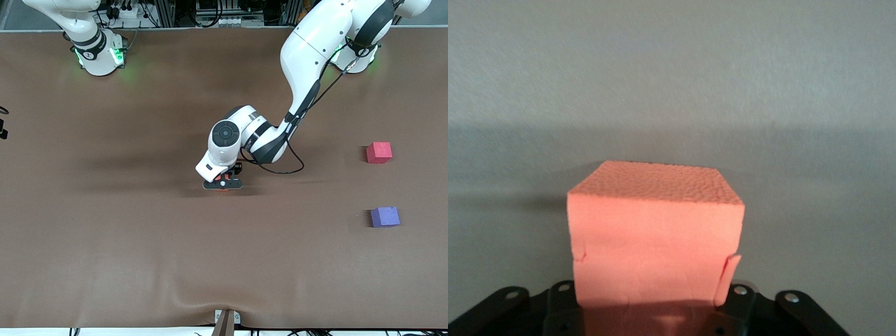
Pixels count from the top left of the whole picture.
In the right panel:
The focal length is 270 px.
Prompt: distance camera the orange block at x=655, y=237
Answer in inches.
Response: About 3.8 in from the camera.

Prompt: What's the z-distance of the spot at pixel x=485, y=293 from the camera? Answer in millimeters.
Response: Roughly 157 mm from the viewpoint.

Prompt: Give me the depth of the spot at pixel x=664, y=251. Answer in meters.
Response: Estimated at 0.098 m.

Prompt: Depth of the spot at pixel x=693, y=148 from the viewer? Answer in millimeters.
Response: Depth: 149 mm.

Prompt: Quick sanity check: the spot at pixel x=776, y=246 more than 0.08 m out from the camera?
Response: Yes.

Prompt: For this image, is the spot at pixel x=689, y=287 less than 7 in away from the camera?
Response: Yes.

